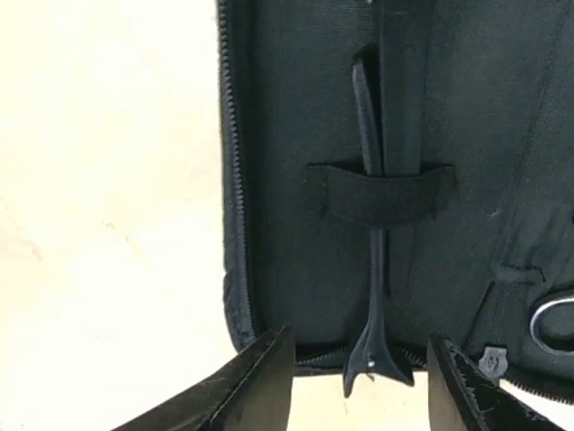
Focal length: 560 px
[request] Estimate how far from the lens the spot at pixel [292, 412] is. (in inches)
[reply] Looks like 10.2 in.
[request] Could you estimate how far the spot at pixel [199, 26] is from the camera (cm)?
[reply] Looks like 17.7 cm.
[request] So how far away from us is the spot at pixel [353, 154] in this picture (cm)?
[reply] About 17.2 cm from the camera.
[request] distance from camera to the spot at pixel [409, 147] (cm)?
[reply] Close to 16.2 cm.
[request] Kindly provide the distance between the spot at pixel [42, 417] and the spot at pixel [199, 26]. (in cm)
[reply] Roughly 23.2 cm in a straight line.
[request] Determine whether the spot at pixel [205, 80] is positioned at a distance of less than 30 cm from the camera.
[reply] yes
